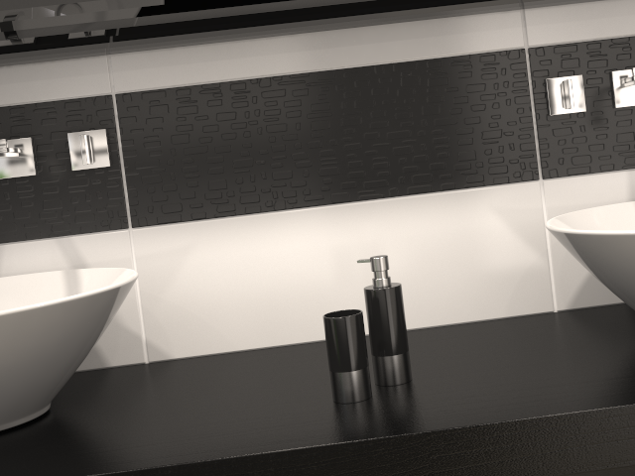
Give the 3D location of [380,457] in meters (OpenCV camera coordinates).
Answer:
(0.09, 0.29, 1.20)

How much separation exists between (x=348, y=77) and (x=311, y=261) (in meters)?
0.39

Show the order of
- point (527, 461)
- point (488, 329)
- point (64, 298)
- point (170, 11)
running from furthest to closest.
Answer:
point (488, 329)
point (170, 11)
point (64, 298)
point (527, 461)

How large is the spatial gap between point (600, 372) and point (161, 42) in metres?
1.03

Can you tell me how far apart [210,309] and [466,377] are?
0.63 metres

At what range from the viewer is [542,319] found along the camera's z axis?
5.83 feet

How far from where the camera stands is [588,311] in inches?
70.5

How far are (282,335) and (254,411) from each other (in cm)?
46

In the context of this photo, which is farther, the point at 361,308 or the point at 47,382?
the point at 361,308

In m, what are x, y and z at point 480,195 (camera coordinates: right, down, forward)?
(0.34, -0.09, 1.82)

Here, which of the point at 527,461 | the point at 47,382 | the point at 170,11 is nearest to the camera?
the point at 527,461

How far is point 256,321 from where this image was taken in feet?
6.09

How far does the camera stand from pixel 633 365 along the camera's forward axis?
1.36 meters

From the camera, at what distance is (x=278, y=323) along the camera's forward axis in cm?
185

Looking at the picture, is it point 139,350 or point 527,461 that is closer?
point 527,461

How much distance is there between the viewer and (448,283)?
1.84 metres

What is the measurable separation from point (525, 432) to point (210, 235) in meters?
0.86

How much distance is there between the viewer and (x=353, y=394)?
1.37 m

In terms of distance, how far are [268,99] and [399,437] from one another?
0.85m

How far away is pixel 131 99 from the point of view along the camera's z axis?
5.97ft

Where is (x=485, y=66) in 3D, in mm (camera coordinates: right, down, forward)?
(349, -355, 1789)

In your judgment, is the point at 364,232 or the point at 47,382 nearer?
the point at 47,382

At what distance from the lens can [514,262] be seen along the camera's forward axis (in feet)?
5.99
